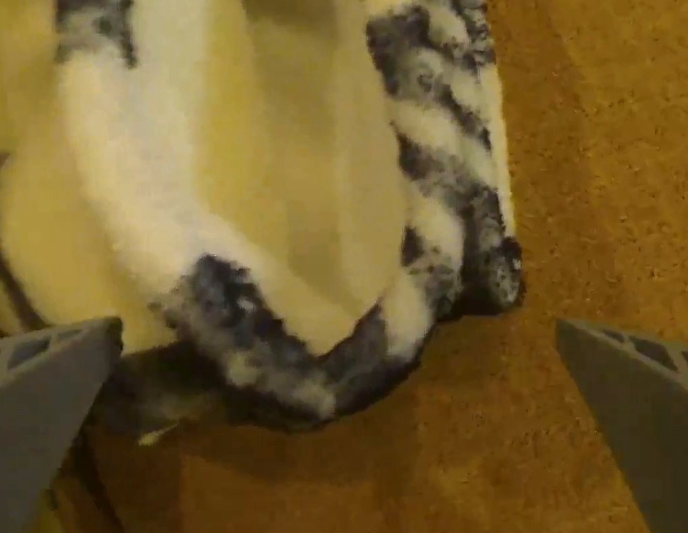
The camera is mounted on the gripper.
The distance separating the blanket located at (237, 49) and the spot at pixel (268, 507) is roughly 134 mm.
The camera depth at the blanket located at (237, 49) is 134 mm.
The spot at pixel (671, 500) is at a depth of 81 mm.
Weighing the spot at pixel (418, 116) against the spot at pixel (268, 507) for camera distance, the nearer is the spot at pixel (418, 116).
Of the two, the spot at pixel (418, 523) and the spot at pixel (125, 169), the one nearest the camera is the spot at pixel (125, 169).
From the viewpoint of this photo, the spot at pixel (15, 144) is 149 mm away.
